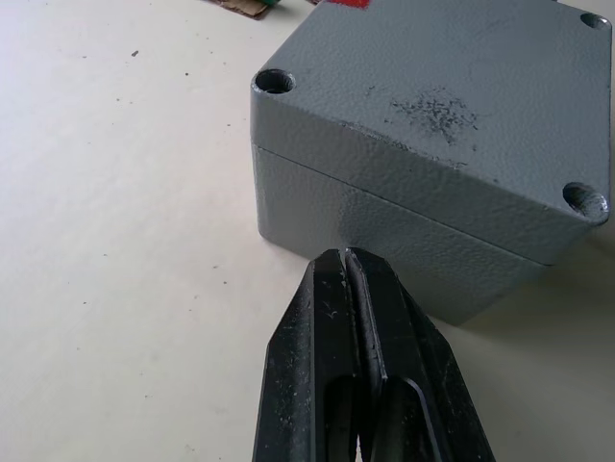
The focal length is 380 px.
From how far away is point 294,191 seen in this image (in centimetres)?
8.9

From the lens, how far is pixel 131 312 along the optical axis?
108 millimetres

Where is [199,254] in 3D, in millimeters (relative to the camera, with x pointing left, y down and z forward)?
(34, 8, 119)

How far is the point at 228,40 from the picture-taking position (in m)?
0.18

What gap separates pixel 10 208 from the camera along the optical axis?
121 mm

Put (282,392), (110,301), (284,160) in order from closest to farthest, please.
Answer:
(282,392) → (284,160) → (110,301)

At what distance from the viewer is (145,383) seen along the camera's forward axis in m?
0.10

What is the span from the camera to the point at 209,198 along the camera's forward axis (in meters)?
0.13

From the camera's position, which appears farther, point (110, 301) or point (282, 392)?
point (110, 301)

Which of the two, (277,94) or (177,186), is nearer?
(277,94)

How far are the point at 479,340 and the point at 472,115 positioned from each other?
0.228 feet

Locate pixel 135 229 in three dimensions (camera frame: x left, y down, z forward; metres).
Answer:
(0.056, 0.000, 0.122)

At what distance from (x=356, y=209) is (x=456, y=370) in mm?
38

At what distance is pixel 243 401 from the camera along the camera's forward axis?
3.90 inches

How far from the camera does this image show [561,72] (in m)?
0.09

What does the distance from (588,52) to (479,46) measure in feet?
0.09

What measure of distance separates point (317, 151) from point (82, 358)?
0.08 meters

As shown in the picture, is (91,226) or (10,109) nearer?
(91,226)

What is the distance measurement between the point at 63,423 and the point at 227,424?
0.133 ft

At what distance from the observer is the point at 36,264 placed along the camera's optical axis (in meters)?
0.11

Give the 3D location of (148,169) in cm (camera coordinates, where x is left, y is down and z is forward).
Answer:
(5.7, -2.1, 13.4)

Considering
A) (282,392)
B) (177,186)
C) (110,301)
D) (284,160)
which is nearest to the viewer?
(282,392)

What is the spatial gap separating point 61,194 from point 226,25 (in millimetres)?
113
